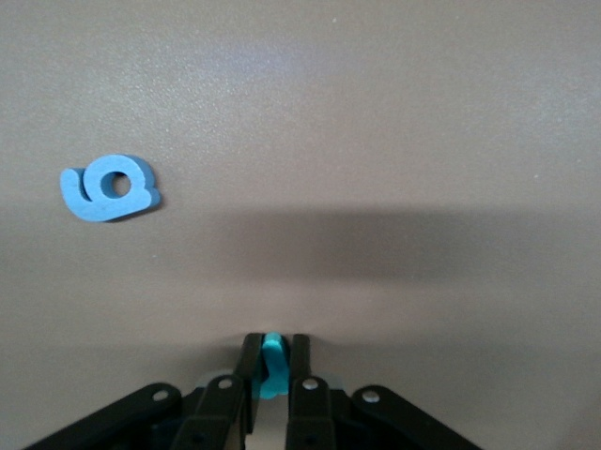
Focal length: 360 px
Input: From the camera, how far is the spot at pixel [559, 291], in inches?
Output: About 6.2 inches.
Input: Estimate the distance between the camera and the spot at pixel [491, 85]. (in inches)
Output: Close to 5.7 inches.
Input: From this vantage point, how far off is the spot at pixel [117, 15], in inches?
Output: The camera is 5.4 inches from the spot at pixel [117, 15].
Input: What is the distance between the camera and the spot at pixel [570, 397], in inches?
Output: Its depth is about 6.5 inches.
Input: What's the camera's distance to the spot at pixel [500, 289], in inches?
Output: 6.2 inches from the camera.
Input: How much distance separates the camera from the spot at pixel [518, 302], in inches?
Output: 6.2 inches, roughly.
